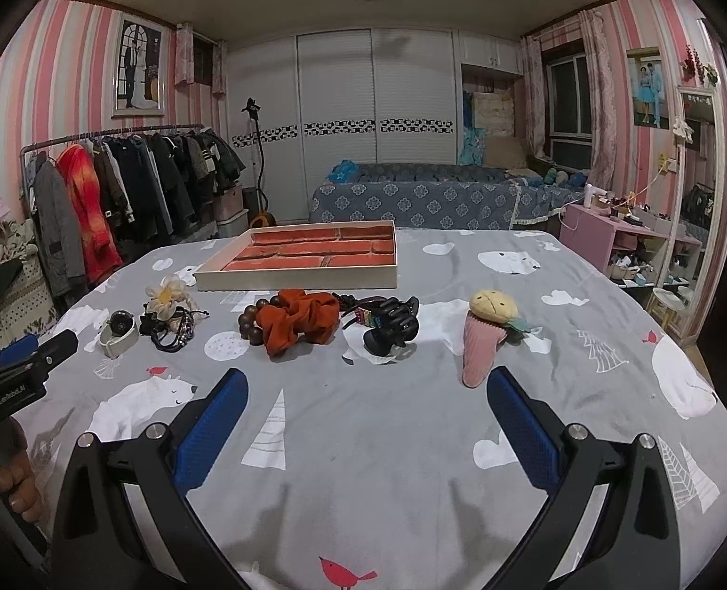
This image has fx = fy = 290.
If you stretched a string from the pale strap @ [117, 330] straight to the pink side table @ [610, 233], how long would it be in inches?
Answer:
roughly 77.8 inches
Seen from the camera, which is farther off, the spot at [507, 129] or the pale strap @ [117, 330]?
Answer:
the spot at [507, 129]
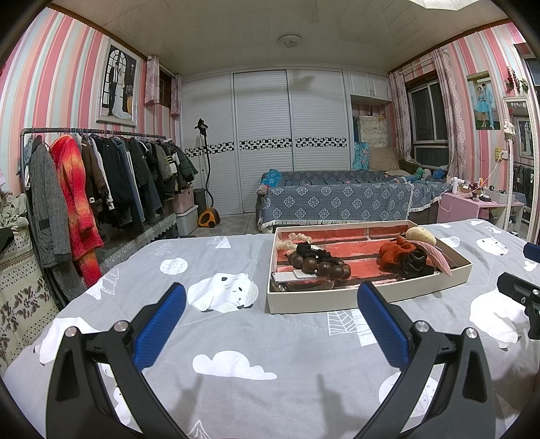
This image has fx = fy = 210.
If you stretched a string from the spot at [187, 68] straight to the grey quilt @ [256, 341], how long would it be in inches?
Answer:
roughly 152.3 inches
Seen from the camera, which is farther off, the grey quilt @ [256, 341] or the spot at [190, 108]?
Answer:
the spot at [190, 108]
